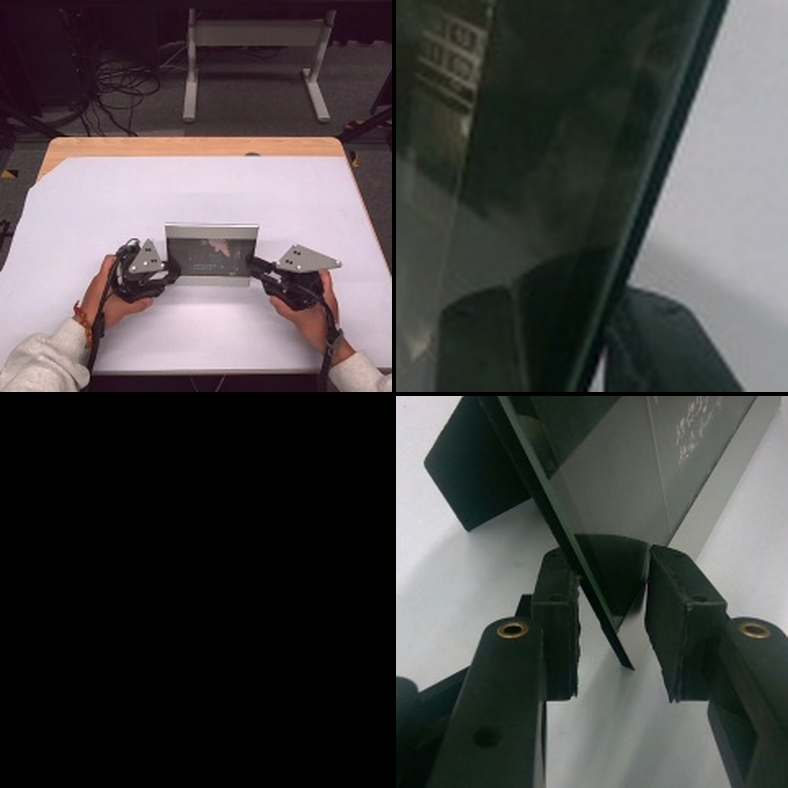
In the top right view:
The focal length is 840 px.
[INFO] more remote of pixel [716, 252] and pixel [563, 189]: pixel [716, 252]
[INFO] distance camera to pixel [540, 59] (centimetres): 8.3
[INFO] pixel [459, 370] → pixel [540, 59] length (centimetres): 3.1
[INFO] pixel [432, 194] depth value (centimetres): 9.6
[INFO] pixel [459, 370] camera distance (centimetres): 8.1
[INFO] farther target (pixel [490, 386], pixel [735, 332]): pixel [735, 332]
